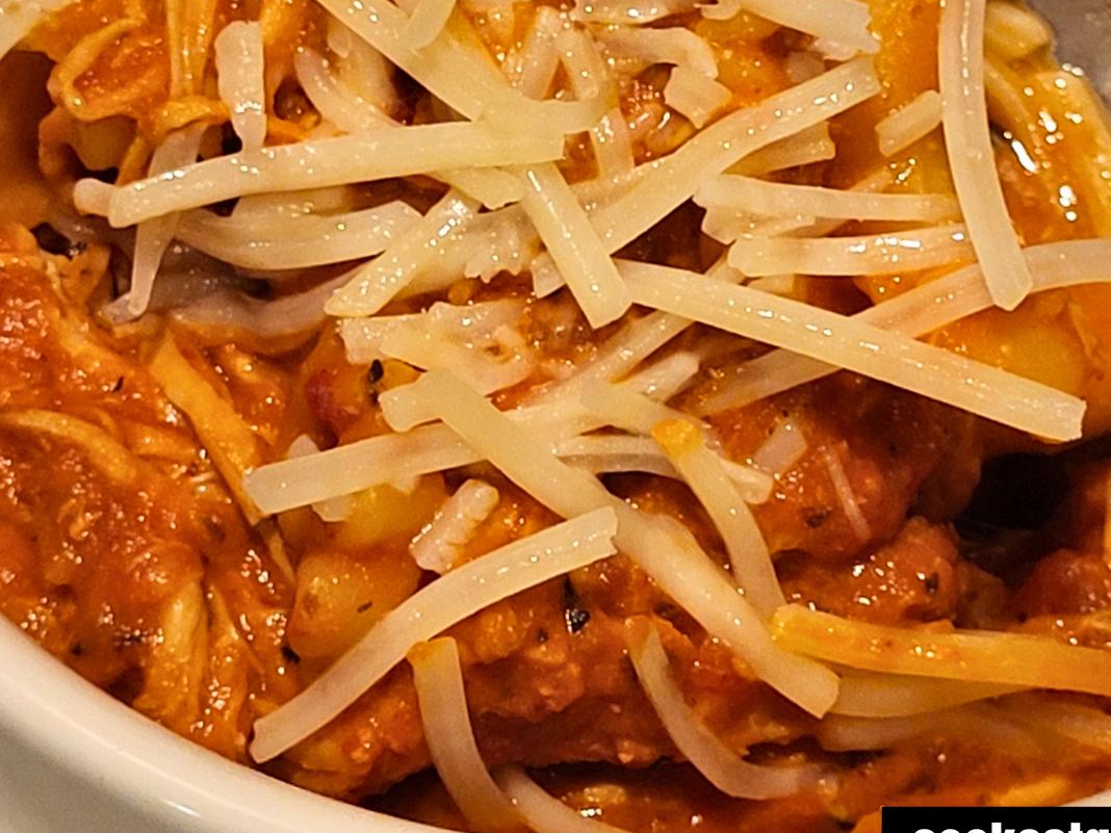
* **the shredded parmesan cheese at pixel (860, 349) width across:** 0.3 cm
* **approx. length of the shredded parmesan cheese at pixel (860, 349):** 3.4 cm
